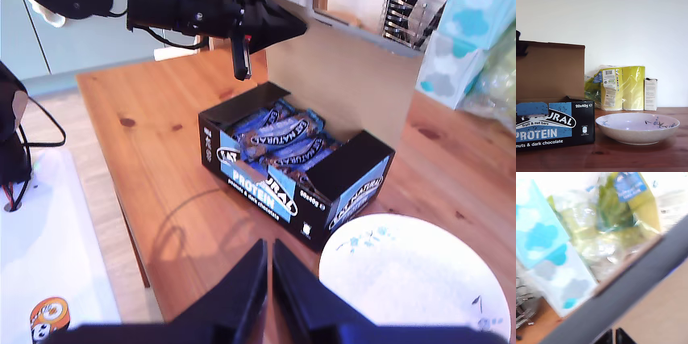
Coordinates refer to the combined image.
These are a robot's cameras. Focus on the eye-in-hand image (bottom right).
the tissue box near (542, 245) to the spot at (629, 175) dist (cm) = 19
the spot at (617, 250) z distance from camera (cm) = 56
the spot at (559, 271) distance to camera (cm) = 50
